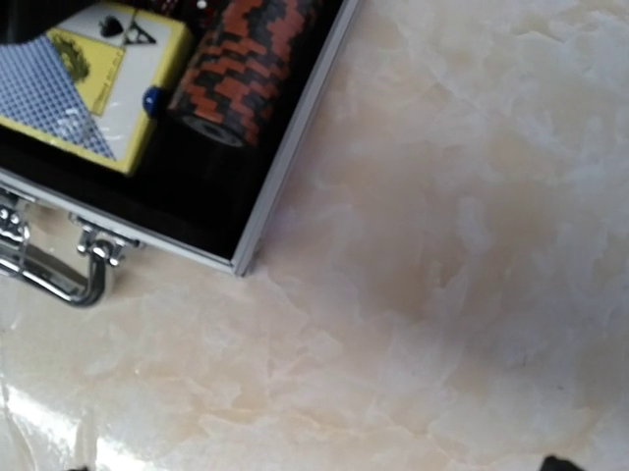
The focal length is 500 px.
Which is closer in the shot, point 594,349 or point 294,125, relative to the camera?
point 294,125

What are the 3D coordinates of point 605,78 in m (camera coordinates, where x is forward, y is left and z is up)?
(0.225, -0.149, 0.079)

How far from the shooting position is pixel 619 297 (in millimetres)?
213

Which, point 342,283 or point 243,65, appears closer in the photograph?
point 243,65

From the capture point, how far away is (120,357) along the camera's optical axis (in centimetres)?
20.7

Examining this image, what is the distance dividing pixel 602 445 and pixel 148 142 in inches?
9.63

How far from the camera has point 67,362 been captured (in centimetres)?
20.7

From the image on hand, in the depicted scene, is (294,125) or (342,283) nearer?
(294,125)

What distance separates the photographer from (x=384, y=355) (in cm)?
20.9

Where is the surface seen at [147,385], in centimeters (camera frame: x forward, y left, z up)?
(20.6, 7.0, -6.5)

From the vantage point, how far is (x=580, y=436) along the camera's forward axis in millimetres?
205

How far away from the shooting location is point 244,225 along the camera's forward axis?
0.184 m

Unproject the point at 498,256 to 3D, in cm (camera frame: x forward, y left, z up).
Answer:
(21.4, -8.4, -0.9)

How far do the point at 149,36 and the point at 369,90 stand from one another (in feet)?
0.323

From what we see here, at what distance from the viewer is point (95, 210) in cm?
18.2

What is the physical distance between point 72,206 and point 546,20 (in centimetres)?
23.7

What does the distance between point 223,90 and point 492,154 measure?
12.4 centimetres

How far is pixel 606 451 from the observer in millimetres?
205

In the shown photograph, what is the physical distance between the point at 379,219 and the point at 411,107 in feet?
0.177

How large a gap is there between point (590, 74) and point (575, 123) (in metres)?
0.029

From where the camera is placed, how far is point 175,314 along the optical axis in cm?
21.0
